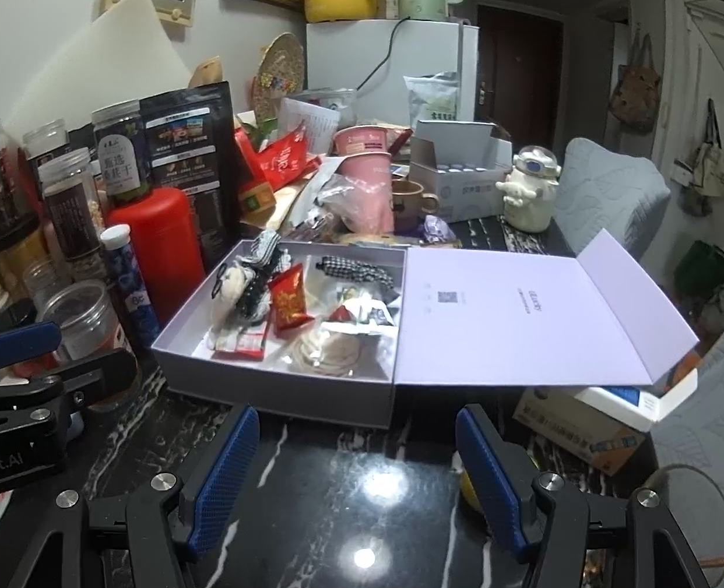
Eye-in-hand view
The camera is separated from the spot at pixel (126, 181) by 0.32 m.
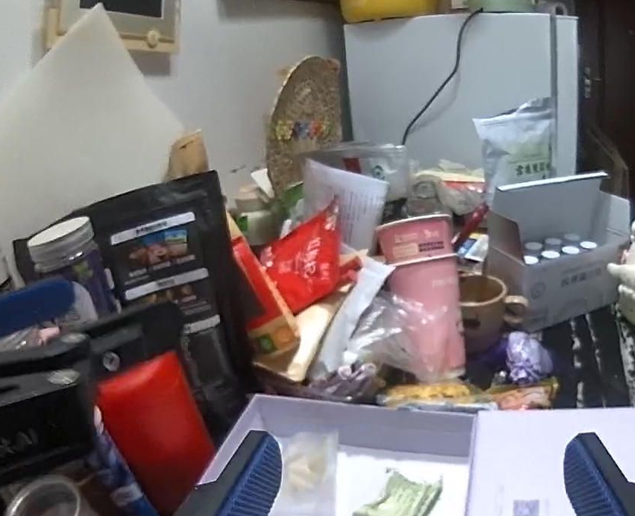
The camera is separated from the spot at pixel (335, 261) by 0.53 m.
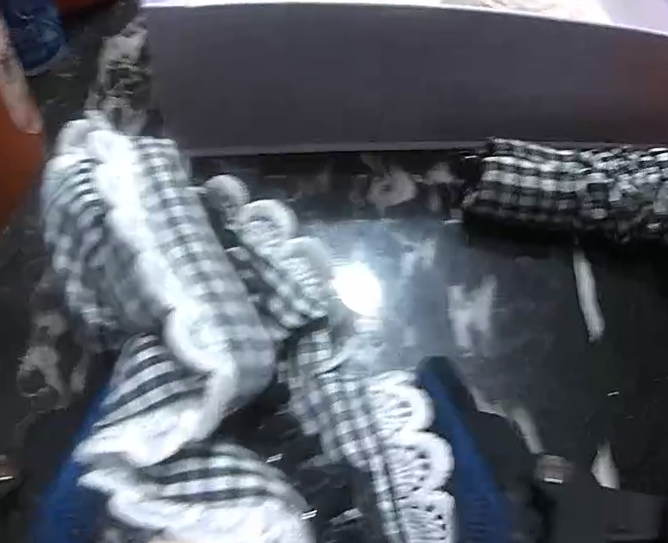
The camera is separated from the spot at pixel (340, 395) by 0.10 m.
